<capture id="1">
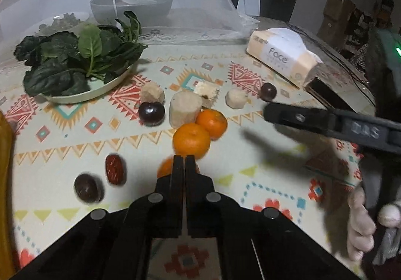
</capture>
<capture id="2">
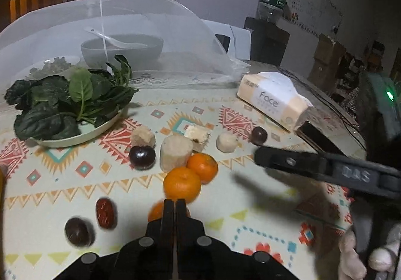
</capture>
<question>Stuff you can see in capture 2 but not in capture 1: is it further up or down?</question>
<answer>up</answer>
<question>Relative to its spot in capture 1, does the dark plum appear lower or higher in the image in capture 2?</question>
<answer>lower</answer>
